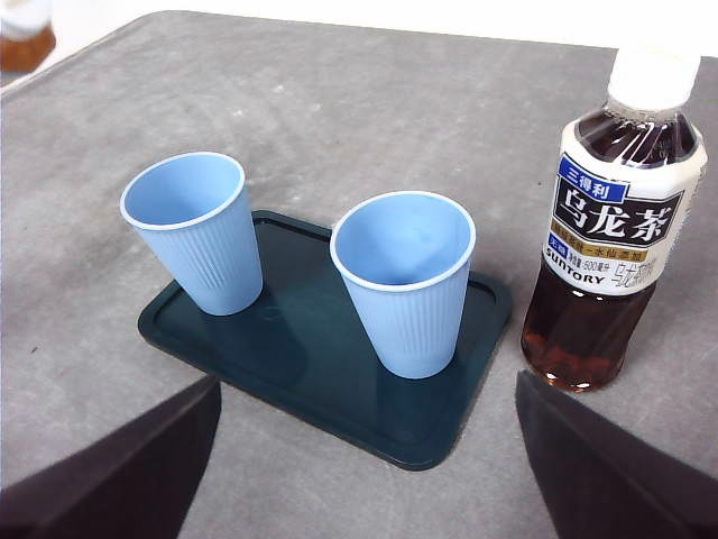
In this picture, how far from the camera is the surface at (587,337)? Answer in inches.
Looks like 11.2in.

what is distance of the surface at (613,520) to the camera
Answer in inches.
It's 3.3in away.

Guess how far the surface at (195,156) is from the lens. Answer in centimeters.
36.7cm from the camera.

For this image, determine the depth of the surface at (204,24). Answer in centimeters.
Estimated at 82.8cm.

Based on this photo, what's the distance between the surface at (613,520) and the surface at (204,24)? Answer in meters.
Straight line: 0.917m.

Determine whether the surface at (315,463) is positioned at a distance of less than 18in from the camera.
Yes

